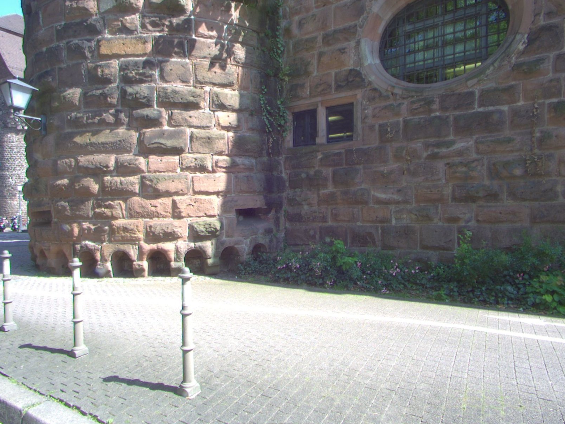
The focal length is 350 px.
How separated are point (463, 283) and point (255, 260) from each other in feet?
13.8

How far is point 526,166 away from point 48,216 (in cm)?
967

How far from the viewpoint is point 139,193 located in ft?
22.0

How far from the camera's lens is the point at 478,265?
16.7ft

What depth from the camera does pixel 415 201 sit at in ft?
22.0

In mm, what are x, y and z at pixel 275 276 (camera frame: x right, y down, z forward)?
(-156, 1295, 7211)

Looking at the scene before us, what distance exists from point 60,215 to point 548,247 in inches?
335

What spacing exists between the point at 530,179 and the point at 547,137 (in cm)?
66

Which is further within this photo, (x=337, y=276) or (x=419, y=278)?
(x=337, y=276)

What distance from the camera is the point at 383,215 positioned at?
7.01m

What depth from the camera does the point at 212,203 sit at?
22.9 feet

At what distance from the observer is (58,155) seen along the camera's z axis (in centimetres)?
700

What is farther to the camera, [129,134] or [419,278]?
[129,134]

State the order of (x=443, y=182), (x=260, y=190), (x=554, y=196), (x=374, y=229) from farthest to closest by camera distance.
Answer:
(x=260, y=190) → (x=374, y=229) → (x=443, y=182) → (x=554, y=196)

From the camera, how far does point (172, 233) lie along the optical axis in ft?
22.1

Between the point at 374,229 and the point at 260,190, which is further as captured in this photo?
the point at 260,190

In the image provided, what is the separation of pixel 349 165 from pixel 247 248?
108 inches

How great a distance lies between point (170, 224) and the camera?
6.71m

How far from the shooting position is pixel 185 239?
22.5 feet

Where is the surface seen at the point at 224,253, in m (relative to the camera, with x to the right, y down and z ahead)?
(-1.27, 0.87, 7.56)

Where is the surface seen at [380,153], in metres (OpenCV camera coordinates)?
(1.98, -1.13, 7.03)

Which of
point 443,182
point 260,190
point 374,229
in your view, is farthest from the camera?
point 260,190

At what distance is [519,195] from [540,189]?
279mm
